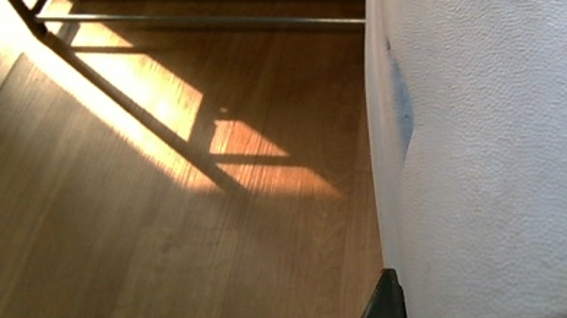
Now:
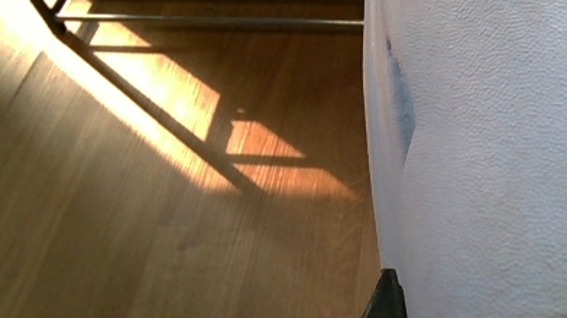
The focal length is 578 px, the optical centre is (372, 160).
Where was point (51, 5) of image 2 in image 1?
[31, 5]
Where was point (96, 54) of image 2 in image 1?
[77, 55]
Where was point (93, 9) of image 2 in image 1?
[74, 9]
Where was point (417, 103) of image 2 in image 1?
moved
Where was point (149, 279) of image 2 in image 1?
[133, 280]
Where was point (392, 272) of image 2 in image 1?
on the gripper
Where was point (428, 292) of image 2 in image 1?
on the gripper
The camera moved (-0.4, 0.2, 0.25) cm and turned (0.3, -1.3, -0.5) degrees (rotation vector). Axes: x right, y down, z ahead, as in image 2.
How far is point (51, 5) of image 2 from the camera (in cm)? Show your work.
Same point in image 1: (31, 5)
Lens distortion: small
With the camera's turn undone = (31, 5) rotated by (-0.3, 1.3, 0.5) degrees = (50, 7)
Parallax in y = 7 − 5 = 2 px, too small to triangulate
Depth ≈ 83.3 cm
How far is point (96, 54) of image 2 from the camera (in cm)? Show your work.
Same point in image 1: (77, 55)
Lens distortion: small
With the camera's turn undone = (77, 55) rotated by (-0.3, 1.3, 0.5) degrees = (95, 57)
Parallax in y = 57 − 54 = 3 px, too small to triangulate
Depth ≈ 78.5 cm
